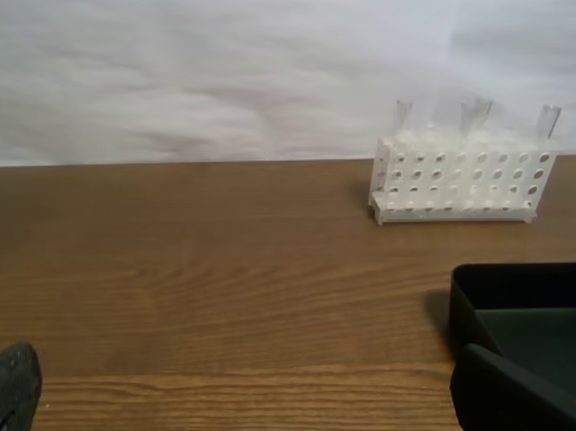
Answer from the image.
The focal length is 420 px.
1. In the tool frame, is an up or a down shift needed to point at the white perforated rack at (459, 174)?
down
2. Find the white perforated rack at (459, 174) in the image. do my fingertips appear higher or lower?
lower
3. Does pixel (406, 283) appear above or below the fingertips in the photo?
above
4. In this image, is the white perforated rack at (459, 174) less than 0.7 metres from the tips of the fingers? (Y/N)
Y
